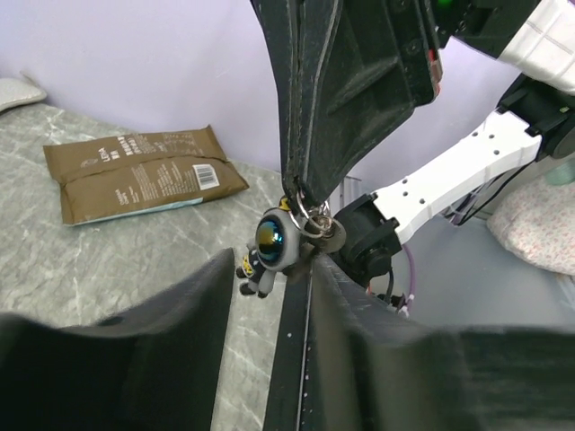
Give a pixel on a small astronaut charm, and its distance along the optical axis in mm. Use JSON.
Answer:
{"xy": [269, 242], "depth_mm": 130}

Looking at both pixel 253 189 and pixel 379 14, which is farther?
pixel 253 189

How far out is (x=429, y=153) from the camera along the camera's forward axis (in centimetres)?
70.0

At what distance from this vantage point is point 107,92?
2.262 ft

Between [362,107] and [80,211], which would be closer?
[362,107]

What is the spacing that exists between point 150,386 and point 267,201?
58.0cm

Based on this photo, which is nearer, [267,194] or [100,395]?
[100,395]

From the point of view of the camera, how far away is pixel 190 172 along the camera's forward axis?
581 millimetres

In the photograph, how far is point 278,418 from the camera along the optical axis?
1.249 feet

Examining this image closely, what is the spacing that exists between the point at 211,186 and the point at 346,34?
18.48 inches

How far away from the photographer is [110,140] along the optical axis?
1.980ft

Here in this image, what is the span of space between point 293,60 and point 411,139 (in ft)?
2.013

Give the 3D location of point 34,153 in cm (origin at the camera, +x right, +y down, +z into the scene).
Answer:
(-41.2, -10.6, 56.9)

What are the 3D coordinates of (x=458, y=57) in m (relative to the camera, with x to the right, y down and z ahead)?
(0.287, -0.266, 0.579)

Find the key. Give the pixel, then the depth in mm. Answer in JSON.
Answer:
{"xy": [329, 235], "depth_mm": 128}

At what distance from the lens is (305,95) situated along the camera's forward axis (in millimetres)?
125

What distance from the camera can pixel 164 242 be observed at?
1.671 ft

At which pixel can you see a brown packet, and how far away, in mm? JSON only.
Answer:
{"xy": [135, 175], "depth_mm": 542}

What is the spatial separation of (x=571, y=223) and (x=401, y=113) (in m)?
0.695

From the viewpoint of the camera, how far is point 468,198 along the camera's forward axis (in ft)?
2.360
